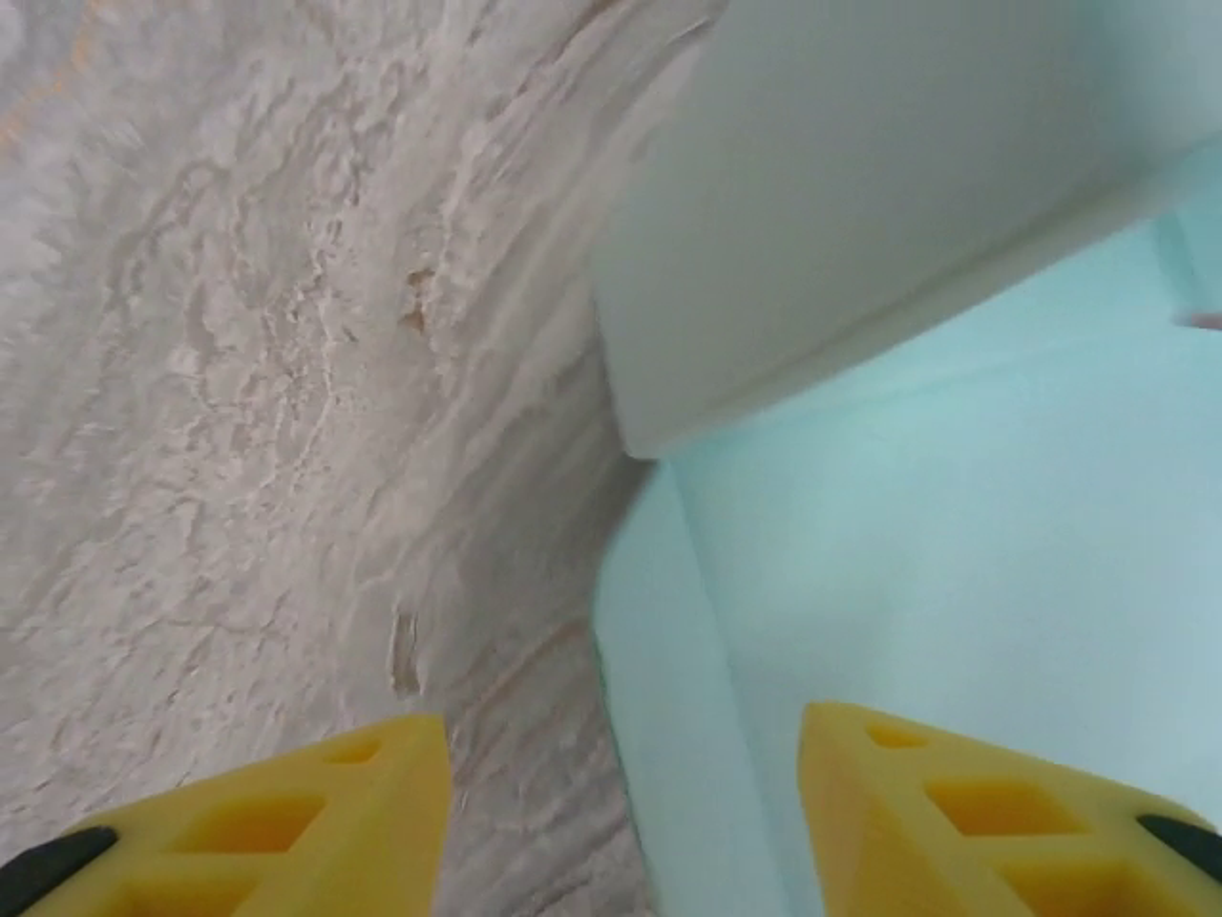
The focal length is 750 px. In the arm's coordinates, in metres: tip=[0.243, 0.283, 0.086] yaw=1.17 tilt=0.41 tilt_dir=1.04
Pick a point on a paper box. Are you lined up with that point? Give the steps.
Paper box: pixel (955, 554)
Spot straight below the gripper: (475, 477)
Error right in the picture: about 0.120 m
Error up in the picture: about -0.043 m
Picture right, in the arm's axes = (cos(yaw), sin(yaw)) = (cos(1.17), sin(1.17)) = (0.390, 0.921)
Picture up, in the arm's axes = (-sin(yaw), cos(yaw)) = (-0.921, 0.390)
Move = error right * picture right + error up * picture up = 0.120 * (0.390, 0.921) + (-0.043) * (-0.921, 0.390) = (0.086, 0.094) m
Goal = tip + move = (0.243, 0.283) + (0.086, 0.094) = (0.329, 0.377) m
Distance to move = sqrt(0.086^2 + 0.094^2) = 0.127 m
Lined up (within 0.02 m)? 0.127 >= 0.02, so no
